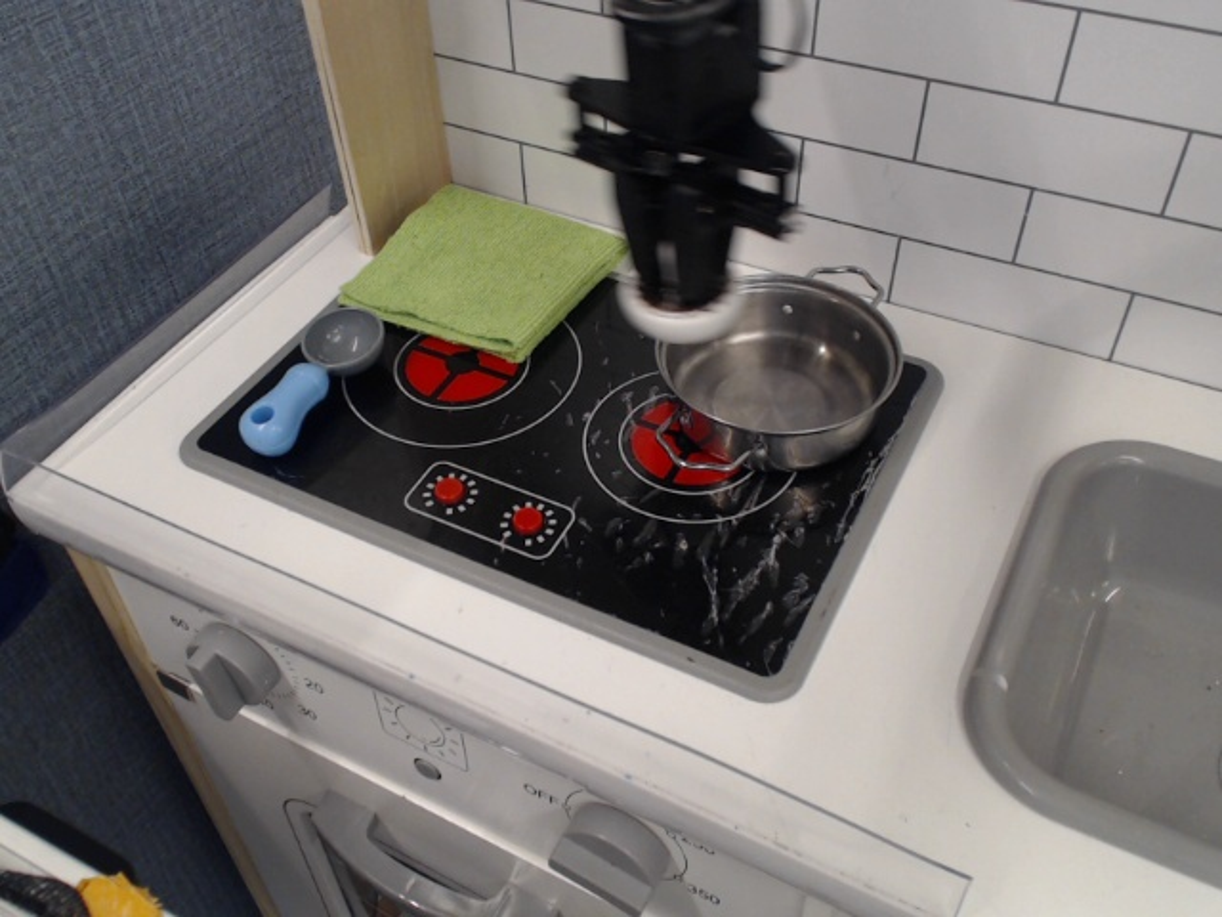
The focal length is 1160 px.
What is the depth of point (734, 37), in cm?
39.2
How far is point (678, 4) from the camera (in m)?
0.370
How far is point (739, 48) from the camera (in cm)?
39.7
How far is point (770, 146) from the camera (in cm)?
39.1
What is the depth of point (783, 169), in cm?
38.2
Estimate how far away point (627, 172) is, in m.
0.422
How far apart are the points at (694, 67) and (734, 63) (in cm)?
2.2
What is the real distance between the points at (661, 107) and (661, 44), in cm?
2.2
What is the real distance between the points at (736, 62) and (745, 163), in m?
0.039
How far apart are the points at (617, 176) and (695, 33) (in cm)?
6.5
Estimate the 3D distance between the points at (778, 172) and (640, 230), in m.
0.070
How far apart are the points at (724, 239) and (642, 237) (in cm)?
3.1
